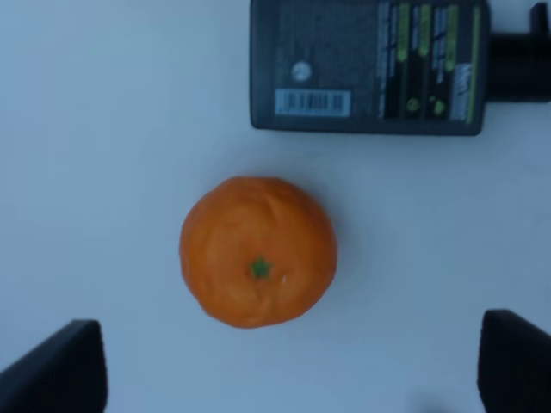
how to center the jaws on the grey bottle @ (366, 64)? left or right, up or down, how much
Answer:
Right by 3.7 centimetres and up by 4.5 centimetres
Quick check: fingertips to the grey bottle @ (366, 64), along the approach axis, how far?
Answer:
14.3 centimetres
